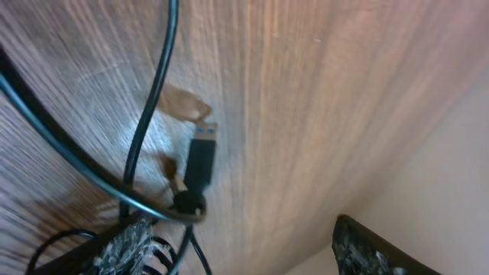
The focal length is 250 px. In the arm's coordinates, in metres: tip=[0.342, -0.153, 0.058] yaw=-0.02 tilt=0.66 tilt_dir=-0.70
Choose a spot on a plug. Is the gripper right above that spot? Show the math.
Plug: at (200, 160)
Where the gripper would land: (176, 116)
Error right in the image ≈ 0.006 m
Error up in the image ≈ -0.036 m
Image right, in the arm's axes = (cos(yaw), sin(yaw)) = (cos(-0.02), sin(-0.02)) = (1.000, -0.020)
Image up, in the arm's axes = (-sin(yaw), cos(yaw)) = (0.020, 1.000)
Move = error right × image right + error up × image up = 0.006 × (1.000, -0.020) + (-0.036) × (0.020, 1.000) = (0.005, -0.036) m
New position = tip + move = (0.342, -0.153) + (0.005, -0.036) = (0.347, -0.189) m
Distance to move = √(0.005² + (-0.036)²) = 0.036 m
Lined up (within 0.02 m)? 0.036 ≥ 0.02, so no
